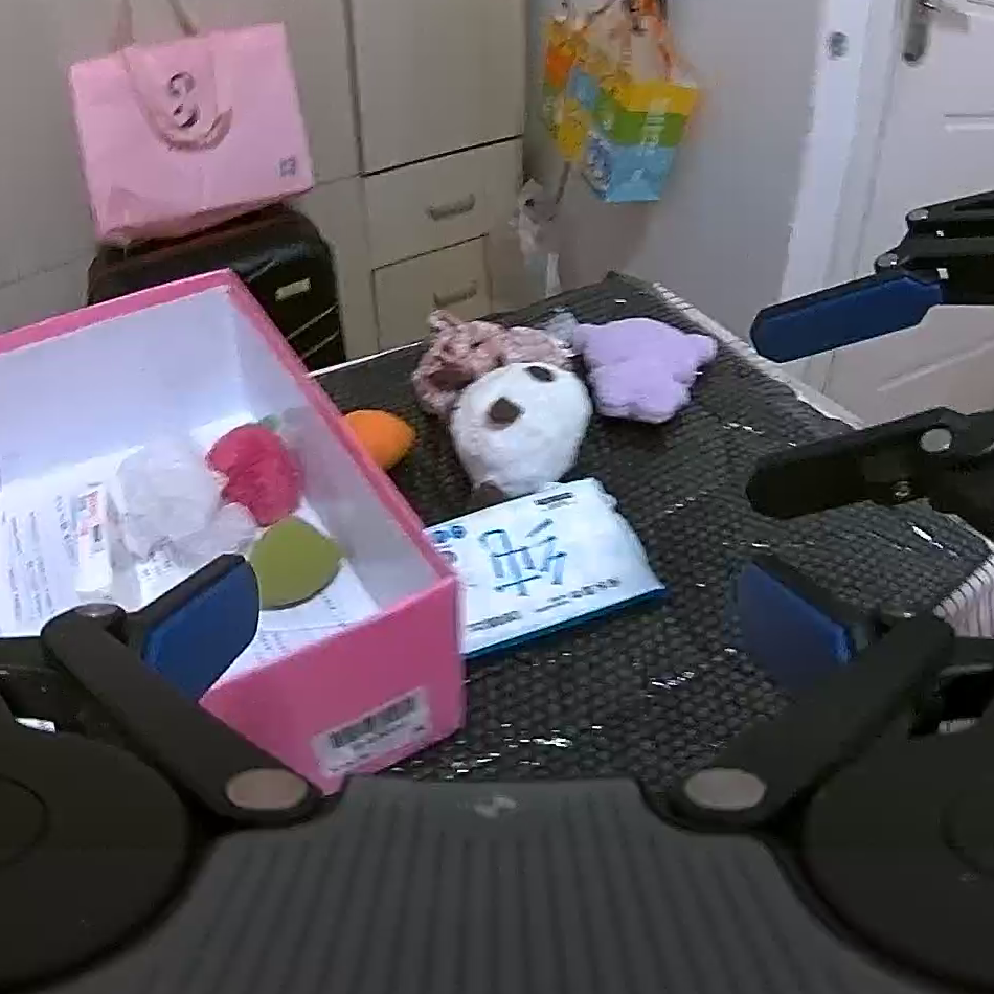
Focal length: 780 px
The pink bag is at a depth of thirty-eight inches.
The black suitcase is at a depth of forty-one inches.
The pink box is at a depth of seventeen inches.
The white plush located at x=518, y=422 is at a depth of seventeen inches.
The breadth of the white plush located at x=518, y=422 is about three inches.
